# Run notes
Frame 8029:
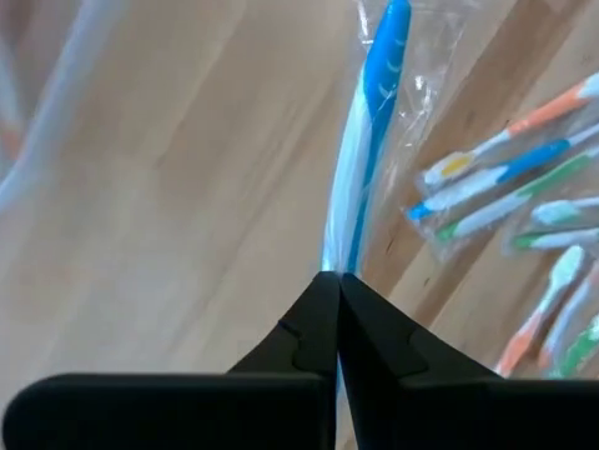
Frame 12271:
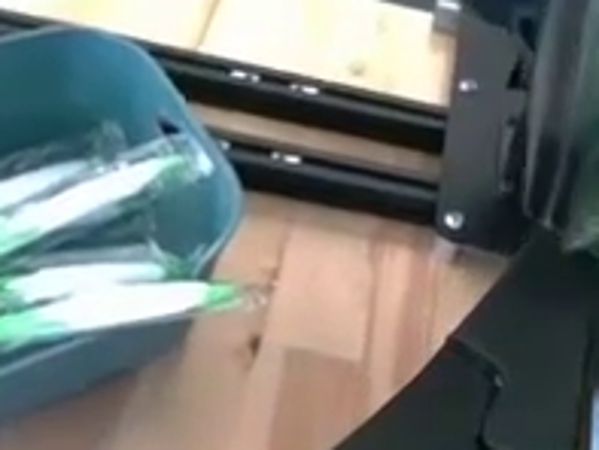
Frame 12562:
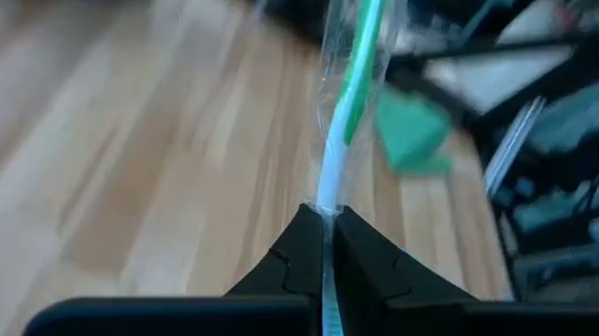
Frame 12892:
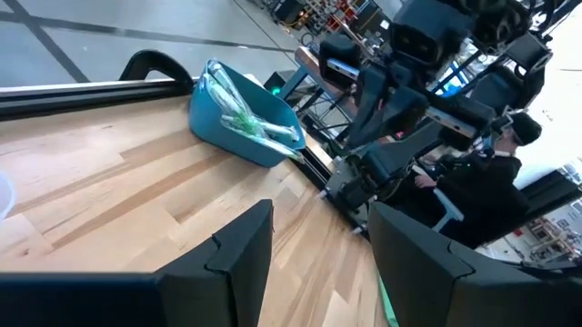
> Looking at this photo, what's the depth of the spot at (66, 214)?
Maybe 0.267 metres.
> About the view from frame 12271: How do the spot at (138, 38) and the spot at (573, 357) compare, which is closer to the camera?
The spot at (573, 357) is closest.
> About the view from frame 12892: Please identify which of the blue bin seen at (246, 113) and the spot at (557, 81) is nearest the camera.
Closer: the blue bin seen at (246, 113)
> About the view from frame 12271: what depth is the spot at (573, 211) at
Close to 0.093 metres.
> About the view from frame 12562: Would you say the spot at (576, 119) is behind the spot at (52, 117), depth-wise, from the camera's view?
yes
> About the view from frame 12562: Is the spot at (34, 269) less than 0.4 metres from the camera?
yes
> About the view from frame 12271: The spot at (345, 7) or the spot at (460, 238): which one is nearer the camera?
The spot at (460, 238) is closer to the camera.
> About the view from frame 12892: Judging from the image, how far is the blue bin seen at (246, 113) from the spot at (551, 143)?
I get 5.190 metres.
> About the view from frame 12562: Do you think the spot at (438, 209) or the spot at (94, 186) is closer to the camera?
The spot at (94, 186) is closer.
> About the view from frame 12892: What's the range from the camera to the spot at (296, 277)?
0.419 metres from the camera.
